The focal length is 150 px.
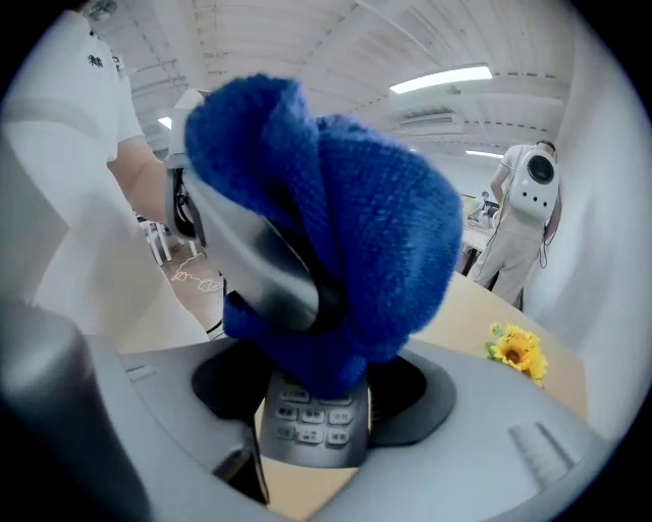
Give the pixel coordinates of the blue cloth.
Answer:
(350, 229)

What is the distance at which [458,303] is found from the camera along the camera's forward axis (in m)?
0.47

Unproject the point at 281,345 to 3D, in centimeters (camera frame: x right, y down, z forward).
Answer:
(-2.1, 4.3, 6.8)

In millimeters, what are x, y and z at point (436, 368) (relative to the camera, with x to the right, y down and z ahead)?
(41, 41, 42)

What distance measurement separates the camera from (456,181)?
3.37 m

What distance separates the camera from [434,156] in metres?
3.48

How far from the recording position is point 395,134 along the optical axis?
341.7cm

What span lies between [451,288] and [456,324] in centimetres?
23.2

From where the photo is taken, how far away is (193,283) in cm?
176.0

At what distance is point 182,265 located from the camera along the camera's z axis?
2102 millimetres

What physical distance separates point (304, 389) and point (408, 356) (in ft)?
0.15

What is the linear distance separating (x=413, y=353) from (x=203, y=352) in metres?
0.09

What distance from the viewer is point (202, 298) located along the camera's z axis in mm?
1576

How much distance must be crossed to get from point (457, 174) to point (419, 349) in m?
5.51

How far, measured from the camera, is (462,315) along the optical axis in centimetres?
41.6

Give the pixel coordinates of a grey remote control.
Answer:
(312, 427)
